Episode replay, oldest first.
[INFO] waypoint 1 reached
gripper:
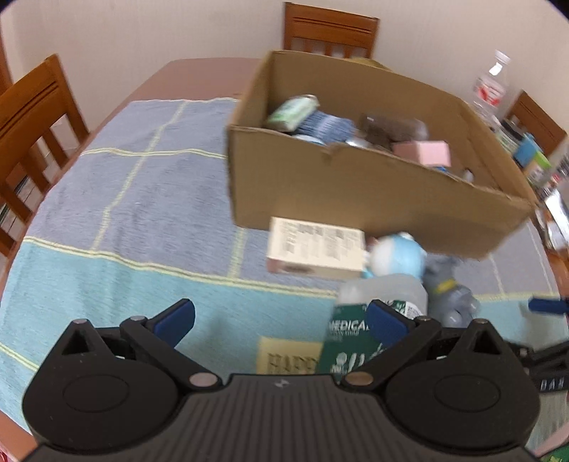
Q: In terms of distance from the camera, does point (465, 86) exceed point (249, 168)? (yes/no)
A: yes
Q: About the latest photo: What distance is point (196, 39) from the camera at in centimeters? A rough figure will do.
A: 85 cm
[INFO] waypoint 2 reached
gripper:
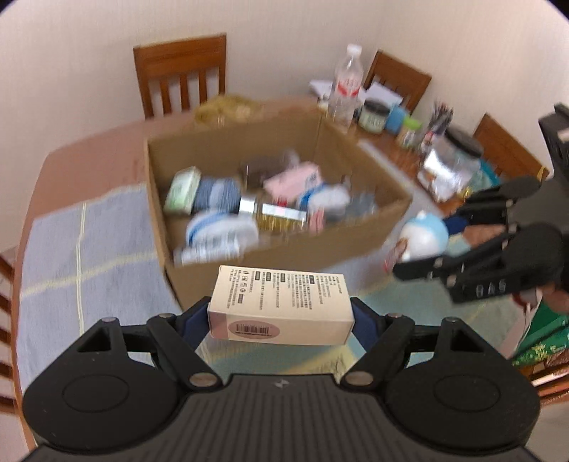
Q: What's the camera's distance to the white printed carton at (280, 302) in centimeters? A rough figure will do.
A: 13 cm
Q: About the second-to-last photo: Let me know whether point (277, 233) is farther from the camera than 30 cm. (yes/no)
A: no
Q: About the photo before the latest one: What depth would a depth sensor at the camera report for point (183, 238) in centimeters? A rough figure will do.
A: 22 cm
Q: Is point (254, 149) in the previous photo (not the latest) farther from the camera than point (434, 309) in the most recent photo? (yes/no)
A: no
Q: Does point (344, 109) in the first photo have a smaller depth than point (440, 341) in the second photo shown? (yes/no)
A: no
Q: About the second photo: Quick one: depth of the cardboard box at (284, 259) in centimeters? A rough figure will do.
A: 25 cm
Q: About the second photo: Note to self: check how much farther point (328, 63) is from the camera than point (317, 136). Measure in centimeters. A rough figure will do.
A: 71 cm
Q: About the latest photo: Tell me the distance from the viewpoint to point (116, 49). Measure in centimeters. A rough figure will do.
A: 65 cm
